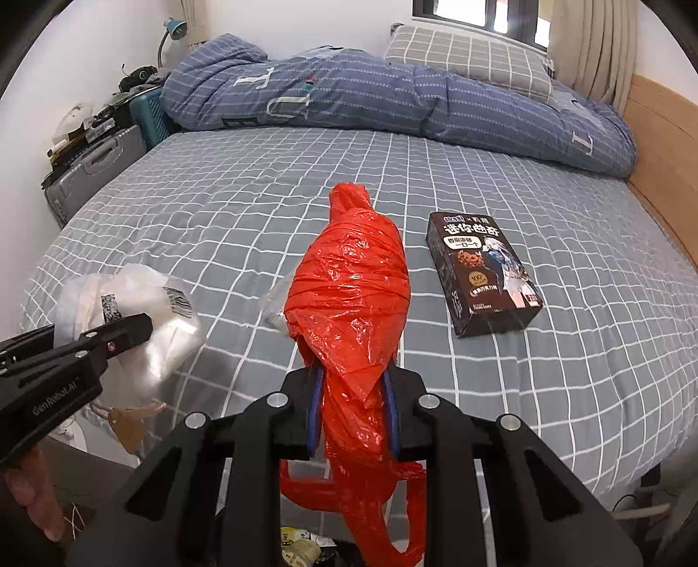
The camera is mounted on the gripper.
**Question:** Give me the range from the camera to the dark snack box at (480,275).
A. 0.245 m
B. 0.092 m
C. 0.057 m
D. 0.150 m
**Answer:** A.

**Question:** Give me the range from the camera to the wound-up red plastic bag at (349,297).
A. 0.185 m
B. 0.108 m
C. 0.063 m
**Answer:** B.

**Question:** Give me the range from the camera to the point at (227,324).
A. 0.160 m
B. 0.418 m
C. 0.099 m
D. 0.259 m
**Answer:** D.

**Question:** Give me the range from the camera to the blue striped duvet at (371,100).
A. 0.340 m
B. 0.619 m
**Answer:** B.

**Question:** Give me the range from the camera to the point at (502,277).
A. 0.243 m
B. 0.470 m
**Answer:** A.

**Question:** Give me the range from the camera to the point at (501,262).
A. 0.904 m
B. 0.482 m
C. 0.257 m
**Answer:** C.

